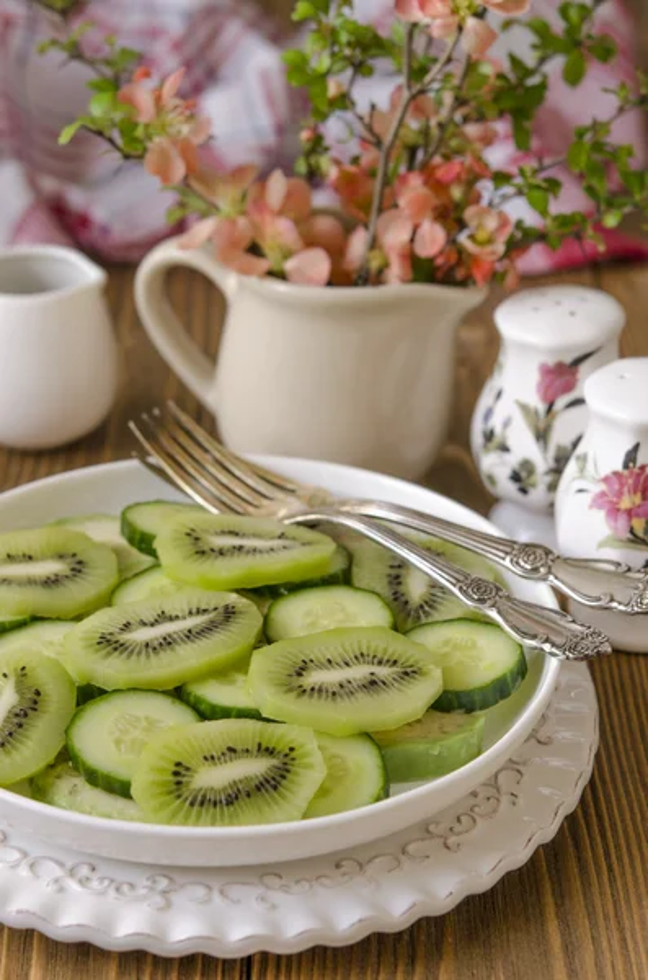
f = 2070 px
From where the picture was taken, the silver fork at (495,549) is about 70.9 cm away.
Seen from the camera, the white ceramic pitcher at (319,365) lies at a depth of 80.2 cm.
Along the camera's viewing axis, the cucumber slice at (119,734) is 62.1 cm out.
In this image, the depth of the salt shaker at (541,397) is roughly 78.0 cm.
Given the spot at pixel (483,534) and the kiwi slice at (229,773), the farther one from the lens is the spot at pixel (483,534).
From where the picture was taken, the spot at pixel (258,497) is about 76.5 cm away.
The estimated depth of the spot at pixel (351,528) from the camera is 74.9 cm.
